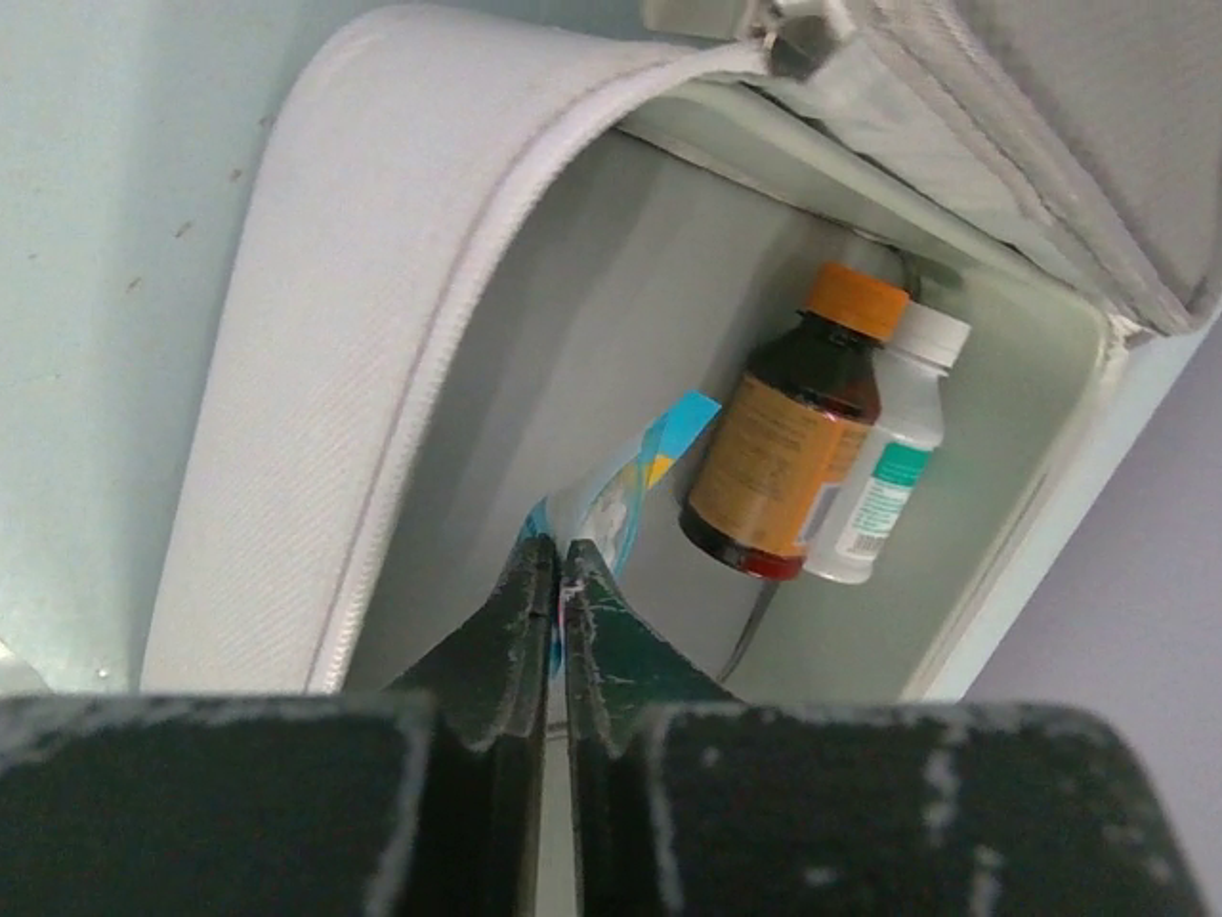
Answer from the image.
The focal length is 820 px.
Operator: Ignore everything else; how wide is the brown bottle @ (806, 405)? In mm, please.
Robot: Around 41 millimeters.
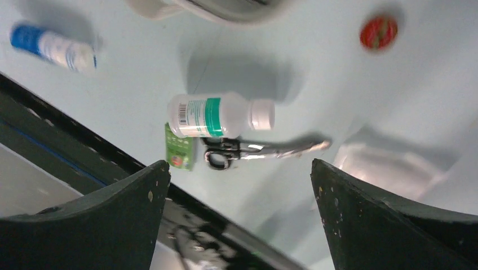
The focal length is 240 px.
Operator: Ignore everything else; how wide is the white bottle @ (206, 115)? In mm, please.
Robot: Around 39 millimeters.
